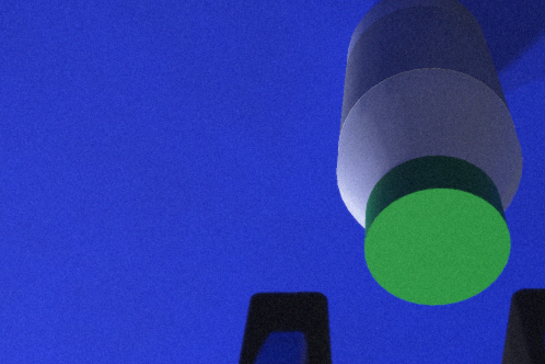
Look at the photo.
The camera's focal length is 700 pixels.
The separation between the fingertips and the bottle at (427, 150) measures 6.0 cm.
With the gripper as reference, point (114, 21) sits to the left.
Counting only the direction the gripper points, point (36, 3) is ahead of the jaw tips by 14.8 cm.
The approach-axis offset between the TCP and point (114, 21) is 14.8 cm.
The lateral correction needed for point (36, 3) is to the left.
